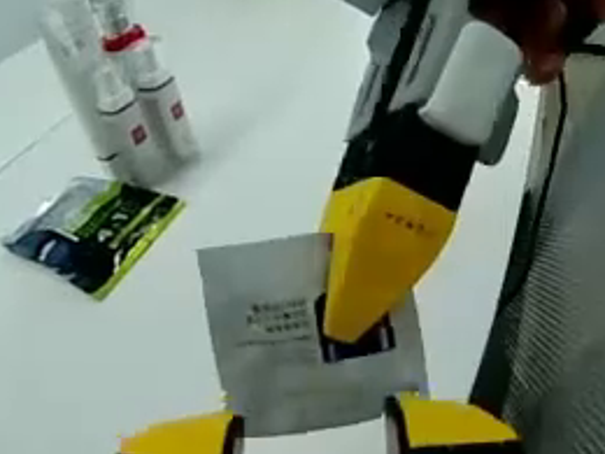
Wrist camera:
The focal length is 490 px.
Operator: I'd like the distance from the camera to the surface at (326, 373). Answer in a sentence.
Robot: The photo places the surface at (326, 373) at a depth of 0.138 metres.
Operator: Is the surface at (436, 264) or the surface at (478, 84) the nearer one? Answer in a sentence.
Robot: From the camera's viewpoint, the closer of the surface at (436, 264) and the surface at (478, 84) is the surface at (478, 84).
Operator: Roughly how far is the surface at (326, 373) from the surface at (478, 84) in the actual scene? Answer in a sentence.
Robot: As the crow flies, the surface at (326, 373) to the surface at (478, 84) is 0.090 metres.
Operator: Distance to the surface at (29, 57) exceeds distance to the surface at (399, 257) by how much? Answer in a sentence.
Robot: How much farther the surface at (29, 57) is than the surface at (399, 257) from the camera: 0.809 metres.
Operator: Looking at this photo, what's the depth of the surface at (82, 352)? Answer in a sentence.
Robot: The photo places the surface at (82, 352) at a depth of 0.298 metres.
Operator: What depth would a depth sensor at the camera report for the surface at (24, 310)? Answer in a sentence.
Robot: The depth of the surface at (24, 310) is 0.336 metres.
